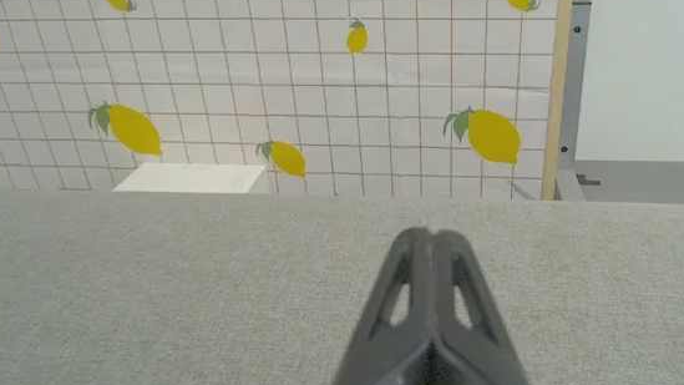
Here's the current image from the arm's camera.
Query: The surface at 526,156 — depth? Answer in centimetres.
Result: It's roughly 92.8 cm from the lens.
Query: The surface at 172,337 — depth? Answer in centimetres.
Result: It's roughly 33.4 cm from the lens.
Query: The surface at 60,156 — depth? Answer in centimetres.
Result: It's roughly 111.9 cm from the lens.
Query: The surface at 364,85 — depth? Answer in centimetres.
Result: It's roughly 93.2 cm from the lens.
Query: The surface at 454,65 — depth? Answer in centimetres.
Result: It's roughly 88.6 cm from the lens.
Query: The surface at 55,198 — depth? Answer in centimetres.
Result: It's roughly 51.8 cm from the lens.
